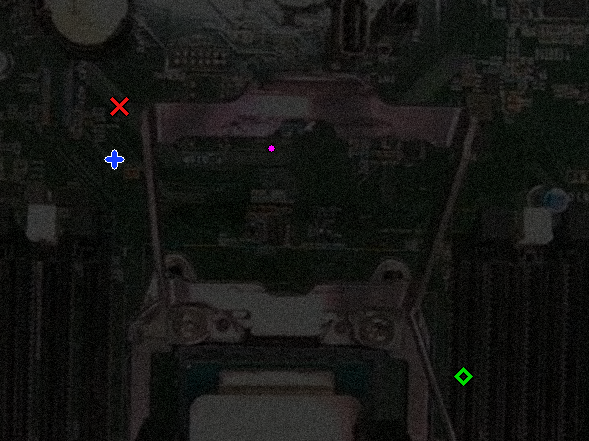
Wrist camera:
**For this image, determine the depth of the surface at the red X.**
6.4 in

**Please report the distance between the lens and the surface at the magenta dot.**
6.6 in

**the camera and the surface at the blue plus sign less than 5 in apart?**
no

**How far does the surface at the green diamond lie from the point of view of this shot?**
6.8 in

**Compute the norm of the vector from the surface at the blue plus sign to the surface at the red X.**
0.6 in

